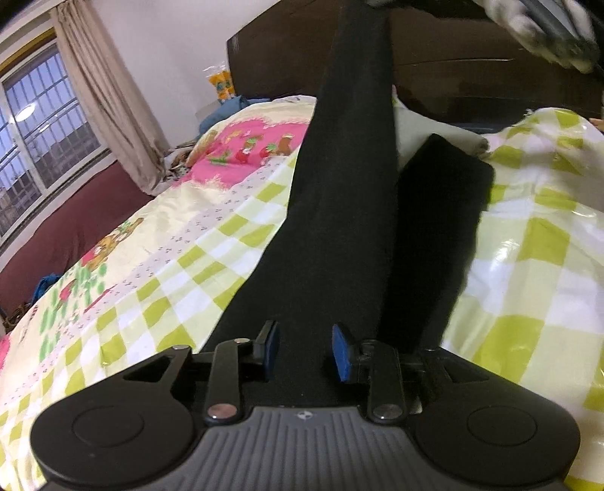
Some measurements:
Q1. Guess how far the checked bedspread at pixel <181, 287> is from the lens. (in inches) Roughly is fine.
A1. 17 inches

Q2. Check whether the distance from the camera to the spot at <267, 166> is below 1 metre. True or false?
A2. True

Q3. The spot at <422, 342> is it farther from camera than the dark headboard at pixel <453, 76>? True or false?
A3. False

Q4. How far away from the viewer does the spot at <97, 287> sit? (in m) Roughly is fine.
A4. 0.56 metres

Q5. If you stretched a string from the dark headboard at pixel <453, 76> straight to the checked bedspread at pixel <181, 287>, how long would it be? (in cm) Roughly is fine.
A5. 80 centimetres

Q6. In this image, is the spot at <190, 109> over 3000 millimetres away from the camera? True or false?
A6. False

